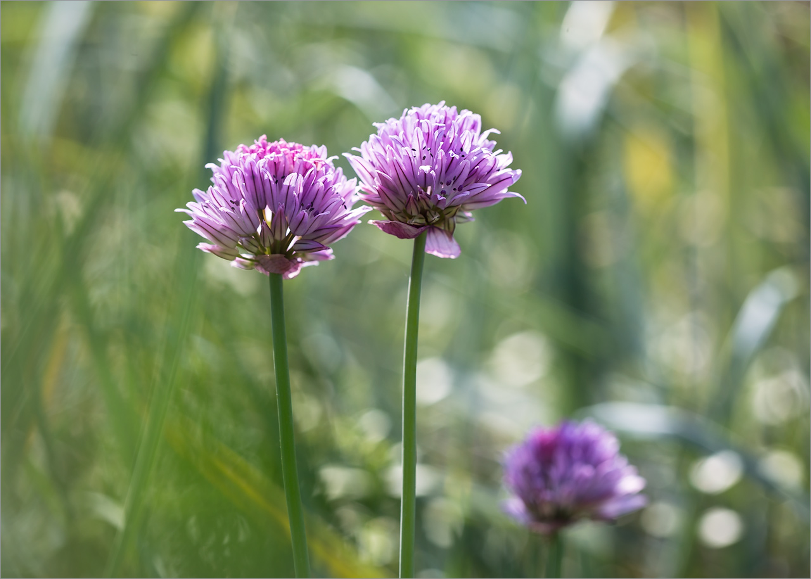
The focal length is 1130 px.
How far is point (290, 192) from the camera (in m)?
0.210
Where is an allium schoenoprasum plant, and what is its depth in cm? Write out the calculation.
Pixel: (426, 211)
Endpoints: (400, 575), (442, 101)
Span in the image = sqrt((442 - 400)^2 + (575 - 101)^2) = 476 px
True span: about 9.1 cm
Depth = focal length * true span / span in the image = 1130 * 9.1 / 476 = 21.6 cm
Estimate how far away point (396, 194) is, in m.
0.215
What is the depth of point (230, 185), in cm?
21.1
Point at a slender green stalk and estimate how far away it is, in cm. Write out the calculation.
Pixel: (287, 429)
Endpoints: (272, 273), (301, 575)
Span in the image = sqrt((301 - 272)^2 + (575 - 273)^2) = 303 px
True span: about 5.2 cm
Depth = focal length * true span / span in the image = 1130 * 5.2 / 303 = 19.4 cm
